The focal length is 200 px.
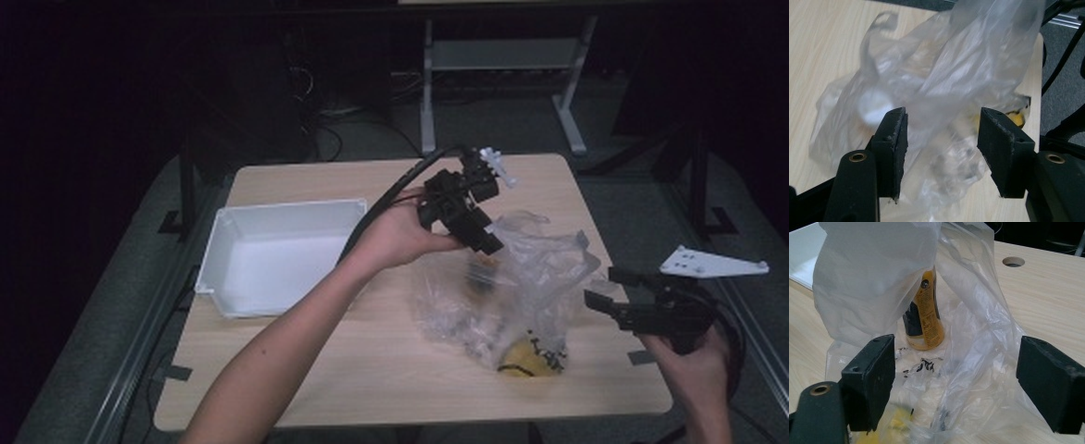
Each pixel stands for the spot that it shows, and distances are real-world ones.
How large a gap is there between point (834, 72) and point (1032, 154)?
1.211 feet

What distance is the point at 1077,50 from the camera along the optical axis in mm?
1165

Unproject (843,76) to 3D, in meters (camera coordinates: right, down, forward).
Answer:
(-0.170, -0.063, 0.354)

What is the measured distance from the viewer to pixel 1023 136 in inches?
3.01

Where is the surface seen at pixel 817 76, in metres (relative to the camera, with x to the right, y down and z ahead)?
(-0.218, -0.063, 0.352)

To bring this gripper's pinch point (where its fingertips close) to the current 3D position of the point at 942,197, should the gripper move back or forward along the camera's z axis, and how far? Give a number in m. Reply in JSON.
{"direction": "forward", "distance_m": 0.188}

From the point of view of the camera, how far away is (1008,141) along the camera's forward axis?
0.077 metres

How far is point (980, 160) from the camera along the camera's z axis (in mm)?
314

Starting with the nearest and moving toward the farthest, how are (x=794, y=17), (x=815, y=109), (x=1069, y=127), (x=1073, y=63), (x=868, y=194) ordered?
(x=868, y=194) → (x=815, y=109) → (x=794, y=17) → (x=1069, y=127) → (x=1073, y=63)

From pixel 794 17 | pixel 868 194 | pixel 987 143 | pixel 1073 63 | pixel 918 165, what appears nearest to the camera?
pixel 868 194

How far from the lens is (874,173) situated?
0.198 feet

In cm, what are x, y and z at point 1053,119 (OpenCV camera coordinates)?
(58.5, 4.4, 103.6)

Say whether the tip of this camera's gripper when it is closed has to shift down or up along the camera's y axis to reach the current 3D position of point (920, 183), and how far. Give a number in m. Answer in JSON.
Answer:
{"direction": "down", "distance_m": 0.100}

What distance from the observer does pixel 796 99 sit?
0.337 meters

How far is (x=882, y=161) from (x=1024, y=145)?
0.168 ft

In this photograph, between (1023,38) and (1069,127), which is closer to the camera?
(1023,38)

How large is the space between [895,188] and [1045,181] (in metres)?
0.051

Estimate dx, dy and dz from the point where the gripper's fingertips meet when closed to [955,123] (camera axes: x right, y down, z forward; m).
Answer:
(0.027, 0.012, 0.211)

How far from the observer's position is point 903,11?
40.4cm

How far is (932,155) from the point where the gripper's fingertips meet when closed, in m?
0.205

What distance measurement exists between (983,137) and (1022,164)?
2.9 cm

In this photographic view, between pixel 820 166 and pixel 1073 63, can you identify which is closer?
pixel 820 166

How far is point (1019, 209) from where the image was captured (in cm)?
30.8

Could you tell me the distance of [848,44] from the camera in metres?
0.375

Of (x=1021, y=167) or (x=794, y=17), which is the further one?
(x=794, y=17)

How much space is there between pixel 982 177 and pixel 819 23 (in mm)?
418

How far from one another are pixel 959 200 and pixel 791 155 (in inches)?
10.90
